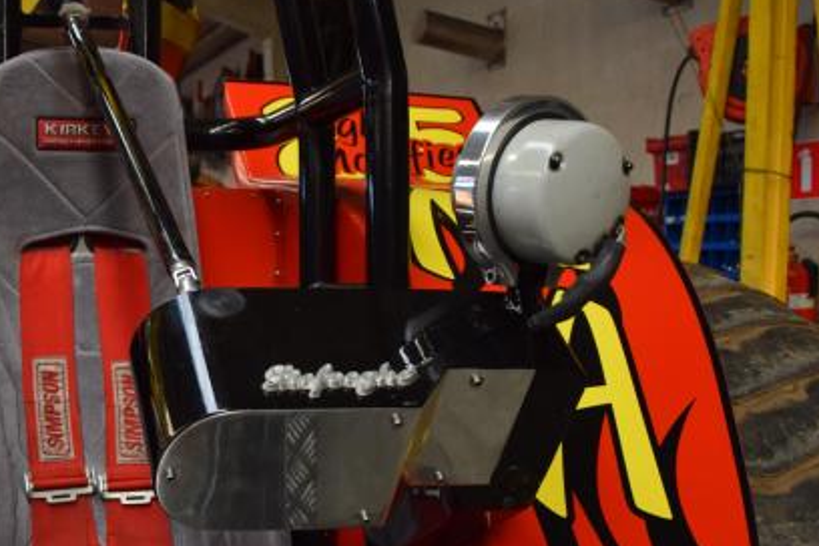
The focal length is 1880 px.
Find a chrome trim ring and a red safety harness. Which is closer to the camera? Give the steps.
Chrome trim ring: pixel (484, 173), depth: about 162.1 cm
Red safety harness: pixel (75, 522), depth: about 215.1 cm
Depths: 162.1 < 215.1
Answer: chrome trim ring
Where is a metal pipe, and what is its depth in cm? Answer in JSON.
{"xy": [131, 151], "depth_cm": 201.5}
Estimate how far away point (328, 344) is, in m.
1.600
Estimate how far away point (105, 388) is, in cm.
219.2
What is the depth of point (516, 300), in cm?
165.7
